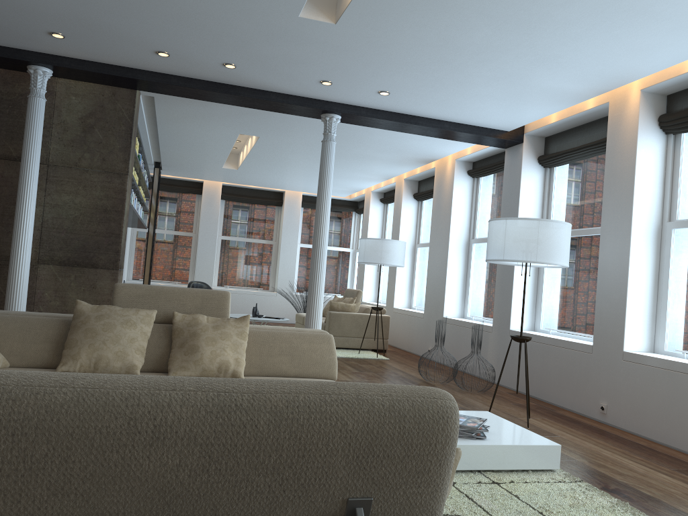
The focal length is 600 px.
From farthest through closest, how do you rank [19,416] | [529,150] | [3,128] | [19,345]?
[529,150] → [3,128] → [19,345] → [19,416]

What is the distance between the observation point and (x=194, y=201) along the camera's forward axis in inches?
527

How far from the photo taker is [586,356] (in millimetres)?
5667

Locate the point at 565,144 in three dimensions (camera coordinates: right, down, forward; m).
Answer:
(2.50, -1.28, 6.74)

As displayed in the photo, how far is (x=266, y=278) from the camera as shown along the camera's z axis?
13767 millimetres

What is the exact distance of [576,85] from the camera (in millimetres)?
5328

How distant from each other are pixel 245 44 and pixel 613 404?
4.47m

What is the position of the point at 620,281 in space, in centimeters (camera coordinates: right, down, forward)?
(247, 21, 533)

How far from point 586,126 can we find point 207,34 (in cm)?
407

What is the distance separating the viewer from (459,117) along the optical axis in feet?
21.7

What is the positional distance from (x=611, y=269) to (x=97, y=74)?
17.2 feet

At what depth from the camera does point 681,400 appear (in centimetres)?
459

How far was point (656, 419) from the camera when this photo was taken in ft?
15.8

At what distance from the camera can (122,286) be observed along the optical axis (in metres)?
4.04

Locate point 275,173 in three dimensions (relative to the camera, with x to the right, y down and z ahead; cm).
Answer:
(-131, -160, 1132)

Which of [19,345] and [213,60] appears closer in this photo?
[19,345]

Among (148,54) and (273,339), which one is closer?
(273,339)

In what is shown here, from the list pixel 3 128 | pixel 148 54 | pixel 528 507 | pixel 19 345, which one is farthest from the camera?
pixel 3 128

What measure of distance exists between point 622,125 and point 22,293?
19.2ft

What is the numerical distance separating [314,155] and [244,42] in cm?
437

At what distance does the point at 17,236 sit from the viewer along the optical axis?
18.6ft

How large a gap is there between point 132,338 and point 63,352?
41 centimetres

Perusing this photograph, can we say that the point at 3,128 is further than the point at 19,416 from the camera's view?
Yes
